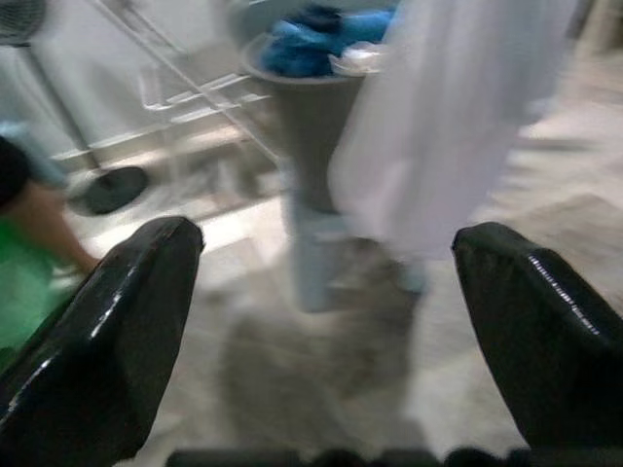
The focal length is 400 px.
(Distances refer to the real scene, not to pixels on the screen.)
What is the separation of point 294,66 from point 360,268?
0.574 metres

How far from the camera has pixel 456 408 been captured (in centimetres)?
78.7

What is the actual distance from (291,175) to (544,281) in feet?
2.508

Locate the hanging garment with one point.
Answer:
[458,117]

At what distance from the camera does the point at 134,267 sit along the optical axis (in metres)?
0.069

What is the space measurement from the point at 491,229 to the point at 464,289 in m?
0.016

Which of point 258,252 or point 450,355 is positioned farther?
point 258,252

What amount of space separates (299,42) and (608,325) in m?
0.611

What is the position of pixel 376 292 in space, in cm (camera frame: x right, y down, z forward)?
(16.1, 15.0, 98.1)

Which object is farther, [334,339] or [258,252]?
[258,252]

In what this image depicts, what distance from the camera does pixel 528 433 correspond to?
0.073 m

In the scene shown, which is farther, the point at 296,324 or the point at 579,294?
the point at 296,324

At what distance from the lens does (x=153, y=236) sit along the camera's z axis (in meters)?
0.079

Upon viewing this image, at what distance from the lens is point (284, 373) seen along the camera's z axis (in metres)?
0.873

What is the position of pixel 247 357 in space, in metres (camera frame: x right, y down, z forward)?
(-0.145, 0.290, 0.911)

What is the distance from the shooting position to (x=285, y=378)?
0.865m

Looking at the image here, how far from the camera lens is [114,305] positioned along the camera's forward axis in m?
0.062

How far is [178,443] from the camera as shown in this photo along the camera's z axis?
0.812 meters
